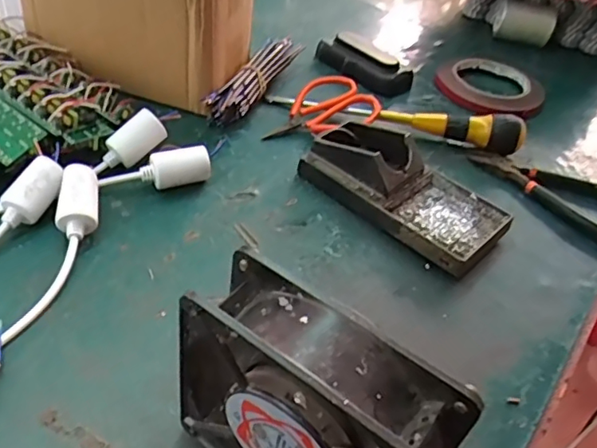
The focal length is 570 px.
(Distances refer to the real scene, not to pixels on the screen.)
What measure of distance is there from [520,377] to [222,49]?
359 mm

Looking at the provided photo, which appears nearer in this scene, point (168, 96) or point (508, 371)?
point (508, 371)

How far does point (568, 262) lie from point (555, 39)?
0.415m

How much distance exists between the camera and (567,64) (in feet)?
2.331

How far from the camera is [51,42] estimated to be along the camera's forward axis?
0.514 meters

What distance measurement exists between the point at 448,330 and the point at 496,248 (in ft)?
0.311

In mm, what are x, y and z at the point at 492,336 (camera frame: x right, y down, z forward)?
(130, 76, 388)

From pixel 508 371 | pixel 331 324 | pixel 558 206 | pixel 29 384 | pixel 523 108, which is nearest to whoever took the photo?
pixel 331 324

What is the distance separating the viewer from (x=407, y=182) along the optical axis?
0.461 meters

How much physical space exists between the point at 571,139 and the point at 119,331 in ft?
1.561

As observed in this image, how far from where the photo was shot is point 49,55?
0.499 meters

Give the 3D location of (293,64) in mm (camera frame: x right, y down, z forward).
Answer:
(-6, -177, 630)

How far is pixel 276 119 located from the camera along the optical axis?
0.533 meters

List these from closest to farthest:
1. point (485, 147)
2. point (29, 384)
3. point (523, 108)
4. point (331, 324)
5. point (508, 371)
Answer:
point (331, 324) → point (29, 384) → point (508, 371) → point (485, 147) → point (523, 108)

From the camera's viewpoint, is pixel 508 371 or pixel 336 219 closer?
pixel 508 371

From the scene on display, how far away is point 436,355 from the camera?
0.377 metres

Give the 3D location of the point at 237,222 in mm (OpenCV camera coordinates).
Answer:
(-47, -2, 434)

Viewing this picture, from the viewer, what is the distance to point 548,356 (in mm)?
384

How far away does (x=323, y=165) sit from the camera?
18.48 inches

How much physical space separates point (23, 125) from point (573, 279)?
432 millimetres

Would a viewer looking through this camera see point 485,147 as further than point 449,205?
Yes

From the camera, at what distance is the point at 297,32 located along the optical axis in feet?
2.229

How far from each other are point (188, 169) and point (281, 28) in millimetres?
326
